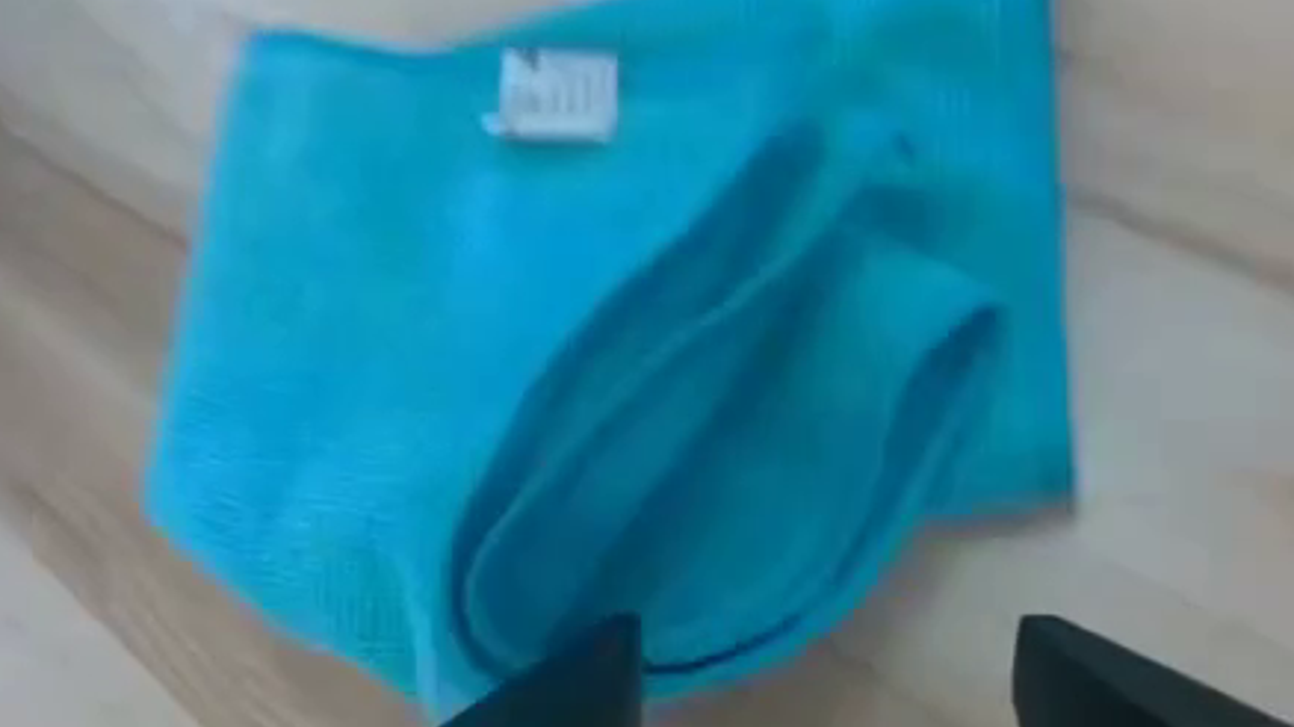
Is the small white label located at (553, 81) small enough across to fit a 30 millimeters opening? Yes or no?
yes
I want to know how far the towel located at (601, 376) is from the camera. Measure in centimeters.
about 13.6 centimeters
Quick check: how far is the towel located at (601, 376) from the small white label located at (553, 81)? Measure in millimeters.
about 58 millimeters
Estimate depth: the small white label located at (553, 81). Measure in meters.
about 0.159 meters
